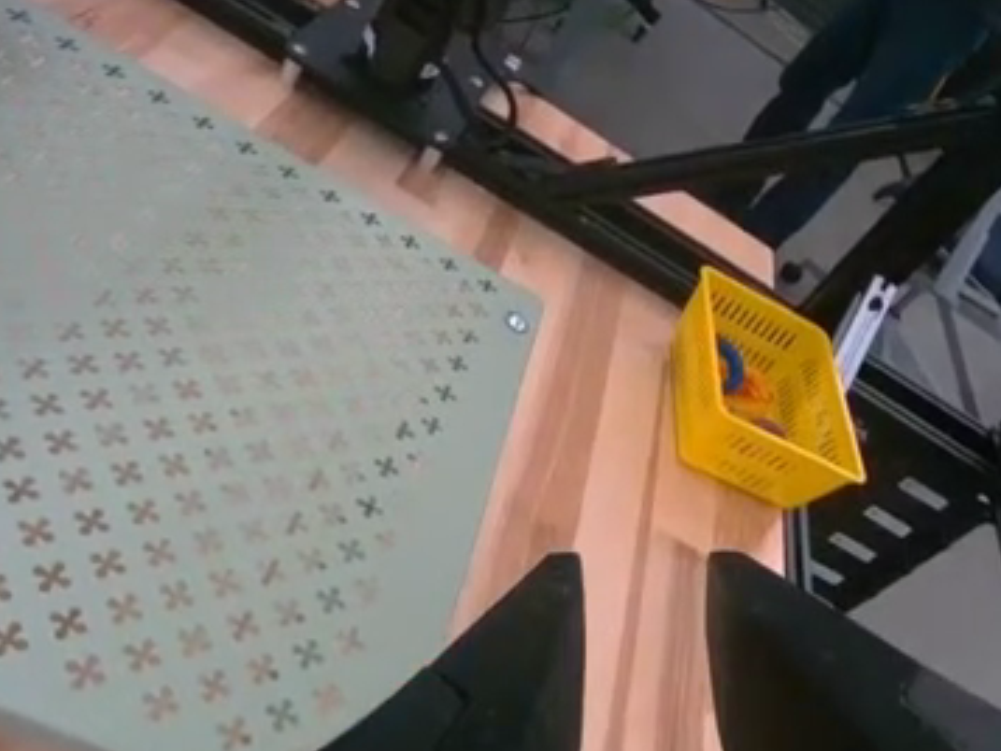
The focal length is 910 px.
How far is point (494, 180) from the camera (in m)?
0.654
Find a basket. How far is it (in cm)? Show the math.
Location: (792, 466)
Opposite edges: (675, 355), (853, 438)
Apparent size = sqrt((853 - 675)^2 + (438 - 355)^2) = 196 px
True size: about 12.9 cm
Depth = focal length * true size / apparent size = 910 * 12.9 / 196 = 59.9 cm
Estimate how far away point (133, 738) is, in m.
0.180
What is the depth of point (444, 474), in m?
0.267
